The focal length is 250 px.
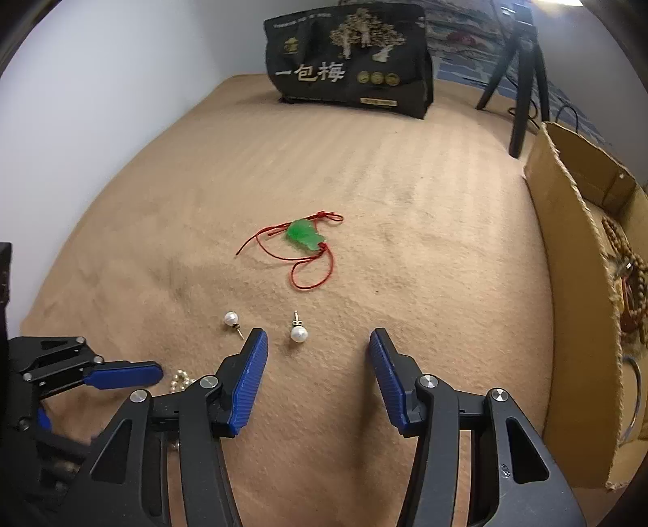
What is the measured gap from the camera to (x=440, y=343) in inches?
4.58

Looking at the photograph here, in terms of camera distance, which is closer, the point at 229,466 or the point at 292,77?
the point at 229,466

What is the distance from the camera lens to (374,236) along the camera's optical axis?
0.160 m

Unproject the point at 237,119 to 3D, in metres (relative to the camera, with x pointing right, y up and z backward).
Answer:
(-0.125, 0.230, -0.319)

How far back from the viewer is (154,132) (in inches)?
15.00

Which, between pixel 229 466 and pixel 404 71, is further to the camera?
pixel 404 71

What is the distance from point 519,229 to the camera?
14.2cm

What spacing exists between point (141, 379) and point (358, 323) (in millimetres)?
149

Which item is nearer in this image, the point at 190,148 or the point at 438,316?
the point at 438,316

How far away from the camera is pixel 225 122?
32.4 cm

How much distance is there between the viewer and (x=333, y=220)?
0.553 ft

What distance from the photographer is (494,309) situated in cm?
11.8

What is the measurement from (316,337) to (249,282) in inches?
2.30

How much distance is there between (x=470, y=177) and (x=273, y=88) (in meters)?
0.402

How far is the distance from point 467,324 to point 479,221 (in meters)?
0.082

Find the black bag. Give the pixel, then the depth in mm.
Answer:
(348, 57), 227 mm

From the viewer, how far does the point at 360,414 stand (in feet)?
0.349

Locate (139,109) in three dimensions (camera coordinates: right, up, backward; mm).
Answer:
(-360, 320, -321)
